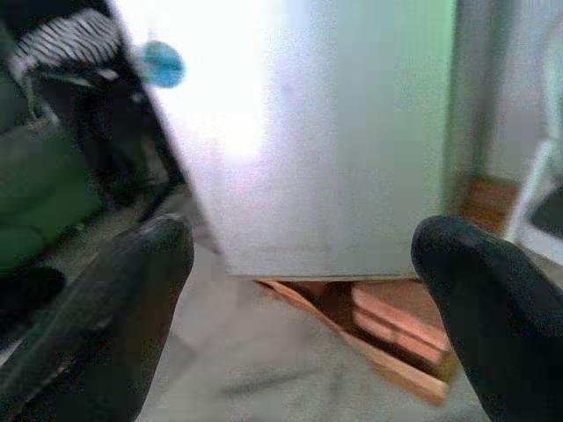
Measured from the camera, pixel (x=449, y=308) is 86 millimetres away.
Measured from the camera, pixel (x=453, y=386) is 785 millimetres away.
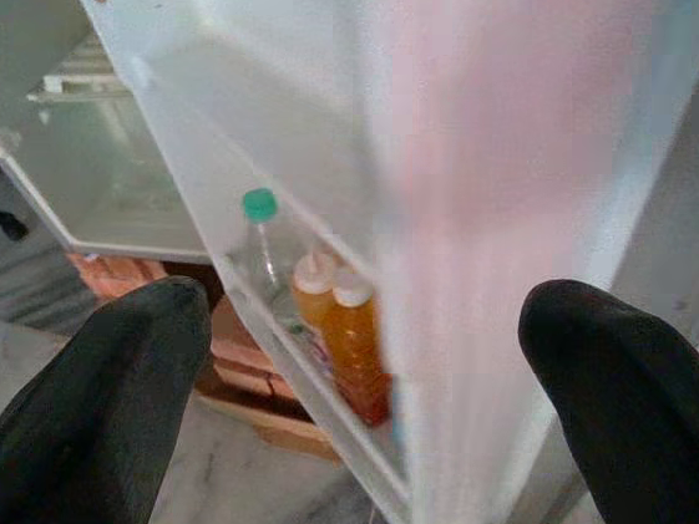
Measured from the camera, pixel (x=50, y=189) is 778 millimetres away.
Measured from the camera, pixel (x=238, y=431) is 870 millimetres away.
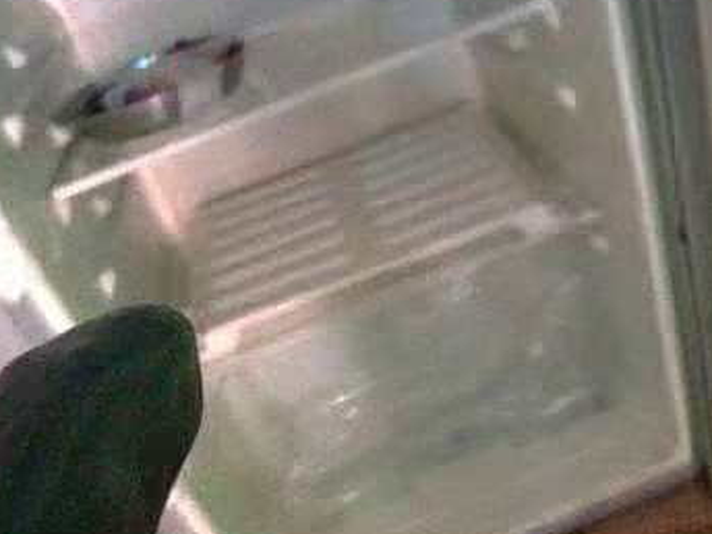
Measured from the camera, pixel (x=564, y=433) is 816 millimetres away.
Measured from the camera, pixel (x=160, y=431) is 88 millimetres away.
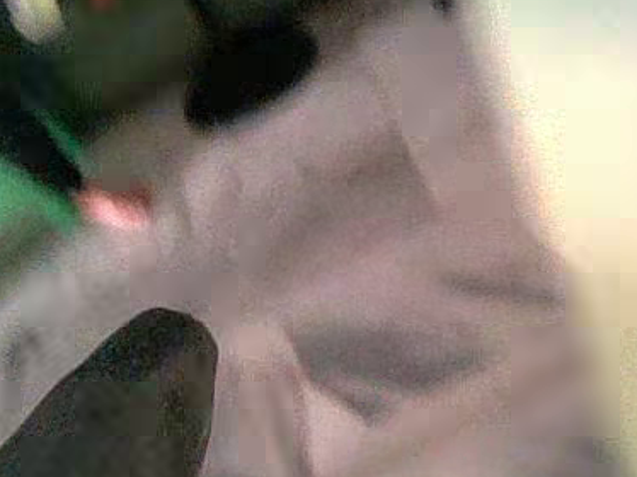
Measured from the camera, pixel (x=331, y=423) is 954 millimetres away.
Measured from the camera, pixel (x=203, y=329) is 102 millimetres away.
